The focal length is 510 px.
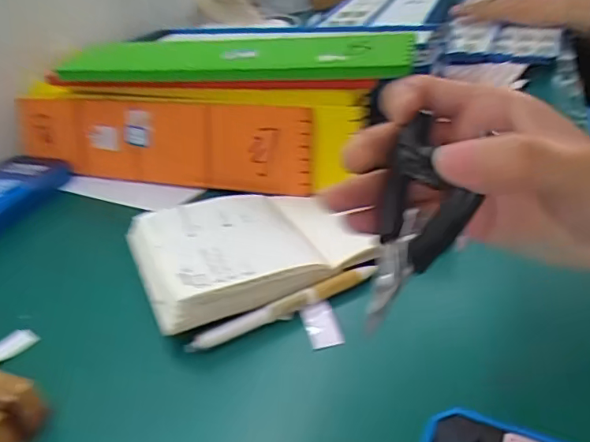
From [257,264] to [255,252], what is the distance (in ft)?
0.050

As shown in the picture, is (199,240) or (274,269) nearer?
(274,269)

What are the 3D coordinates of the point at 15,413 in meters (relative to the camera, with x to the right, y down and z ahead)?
(-0.156, 0.107, 0.284)

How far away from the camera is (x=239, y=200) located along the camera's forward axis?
1.451 feet

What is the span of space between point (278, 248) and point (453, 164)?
21.3cm

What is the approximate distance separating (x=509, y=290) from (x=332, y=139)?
0.690ft

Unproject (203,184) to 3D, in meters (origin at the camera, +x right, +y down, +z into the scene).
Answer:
(-0.093, -0.037, 0.516)

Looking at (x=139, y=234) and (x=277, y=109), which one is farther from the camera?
(x=277, y=109)

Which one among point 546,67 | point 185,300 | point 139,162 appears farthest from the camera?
point 546,67

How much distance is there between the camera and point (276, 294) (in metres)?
0.355

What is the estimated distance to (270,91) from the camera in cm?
47.3

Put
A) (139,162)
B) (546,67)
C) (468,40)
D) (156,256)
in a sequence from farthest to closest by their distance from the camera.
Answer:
(468,40)
(546,67)
(139,162)
(156,256)

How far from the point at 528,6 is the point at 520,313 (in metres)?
0.739

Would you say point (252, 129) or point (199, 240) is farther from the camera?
point (252, 129)

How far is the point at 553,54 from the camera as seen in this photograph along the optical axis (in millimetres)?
685

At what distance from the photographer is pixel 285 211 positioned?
44.8cm

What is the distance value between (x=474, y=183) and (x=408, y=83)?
0.068 metres

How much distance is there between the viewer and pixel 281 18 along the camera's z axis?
967mm

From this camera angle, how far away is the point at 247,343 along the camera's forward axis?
35.4cm

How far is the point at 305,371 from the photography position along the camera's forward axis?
13.82 inches

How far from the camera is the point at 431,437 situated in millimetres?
262

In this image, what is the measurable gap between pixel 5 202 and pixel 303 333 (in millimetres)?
344

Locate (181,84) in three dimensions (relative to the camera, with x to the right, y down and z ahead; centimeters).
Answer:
(-11.3, -13.4, 50.2)
